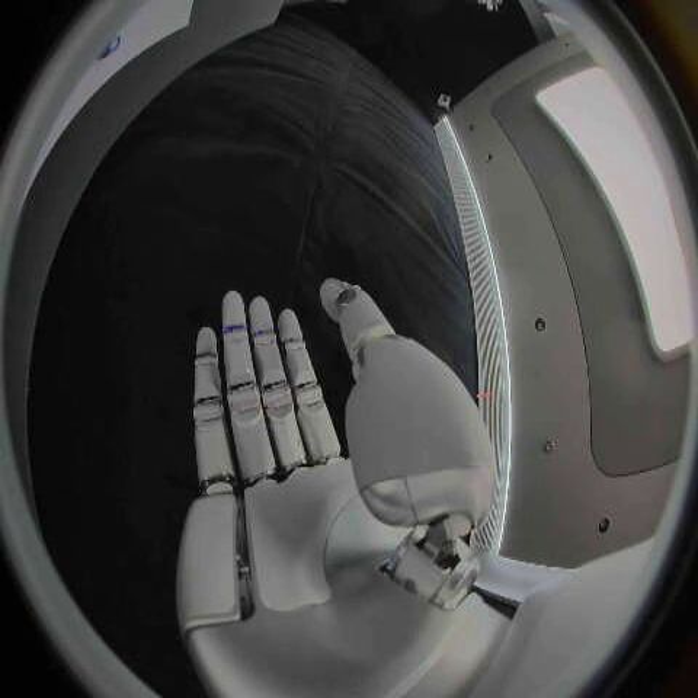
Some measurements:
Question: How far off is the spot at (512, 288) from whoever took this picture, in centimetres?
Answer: 120.3

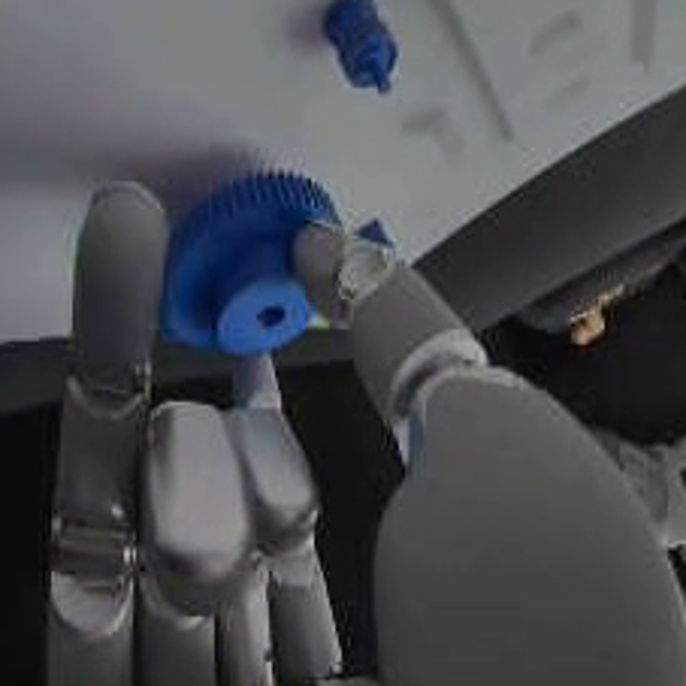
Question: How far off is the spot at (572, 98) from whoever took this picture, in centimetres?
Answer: 15.0

